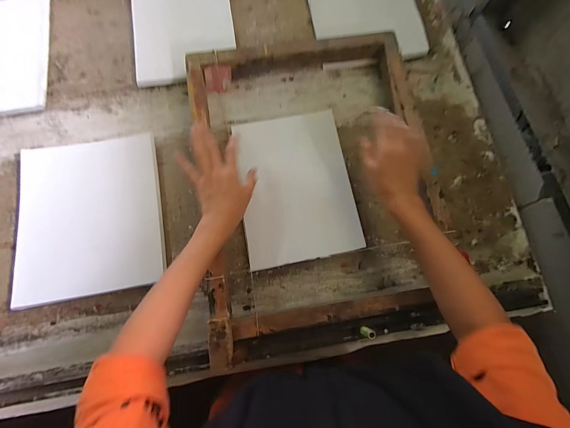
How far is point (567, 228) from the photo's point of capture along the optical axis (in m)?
0.749

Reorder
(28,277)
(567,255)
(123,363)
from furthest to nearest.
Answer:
(567,255) > (28,277) > (123,363)

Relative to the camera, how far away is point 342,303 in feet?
1.429

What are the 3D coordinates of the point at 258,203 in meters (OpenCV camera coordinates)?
(-0.046, -0.018, 0.508)

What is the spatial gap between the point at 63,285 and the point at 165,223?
18.8 cm

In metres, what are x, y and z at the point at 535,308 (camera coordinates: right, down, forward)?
(0.429, 0.163, 0.498)

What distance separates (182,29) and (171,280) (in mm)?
525

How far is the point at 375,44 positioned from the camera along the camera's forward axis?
1.799ft

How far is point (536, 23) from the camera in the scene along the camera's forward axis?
79.4cm

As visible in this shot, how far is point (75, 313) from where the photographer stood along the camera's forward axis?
47.3 cm

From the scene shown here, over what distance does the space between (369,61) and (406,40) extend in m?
0.097

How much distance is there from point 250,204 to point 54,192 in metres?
0.347

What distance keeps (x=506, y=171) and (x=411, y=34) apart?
1.835 ft

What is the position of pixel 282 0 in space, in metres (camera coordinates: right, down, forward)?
(-0.005, -0.466, 0.633)

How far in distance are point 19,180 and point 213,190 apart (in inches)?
14.63

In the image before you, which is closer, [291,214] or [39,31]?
[291,214]

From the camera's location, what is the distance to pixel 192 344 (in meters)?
0.466

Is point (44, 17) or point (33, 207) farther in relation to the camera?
point (44, 17)

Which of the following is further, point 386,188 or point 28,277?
point 28,277

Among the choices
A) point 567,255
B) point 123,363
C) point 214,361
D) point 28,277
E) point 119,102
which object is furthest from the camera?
point 567,255

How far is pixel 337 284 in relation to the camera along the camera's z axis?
0.495m

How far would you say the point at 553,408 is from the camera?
0.853 feet

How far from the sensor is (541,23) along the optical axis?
30.82 inches
